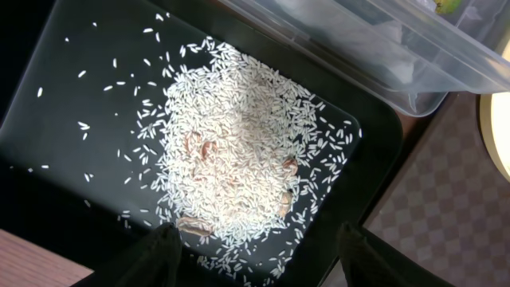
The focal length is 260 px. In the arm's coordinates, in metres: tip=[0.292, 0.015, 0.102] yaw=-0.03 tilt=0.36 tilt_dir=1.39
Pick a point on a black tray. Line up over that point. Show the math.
Black tray: pixel (76, 230)
Spot straight below the gripper: (248, 174)
Gap right in the image ≈ -0.126 m
Gap up in the image ≈ -0.040 m
Image right, in the arm's axes = (cos(yaw), sin(yaw)) = (cos(-0.03), sin(-0.03)) = (1.000, -0.030)
Image up, in the arm's axes = (-sin(yaw), cos(yaw)) = (0.030, 1.000)
Move = gap right × image right + gap up × image up = -0.126 × (1.000, -0.030) + (-0.040) × (0.030, 1.000) = (-0.127, -0.036) m
Goal = tip + move = (0.292, 0.015) + (-0.127, -0.036) = (0.165, -0.021) m
Length of the move = √((-0.127)² + (-0.036)²) = 0.132 m
Lined up to begin with (within 0.02 m)? 0.132 ≥ 0.02, so no
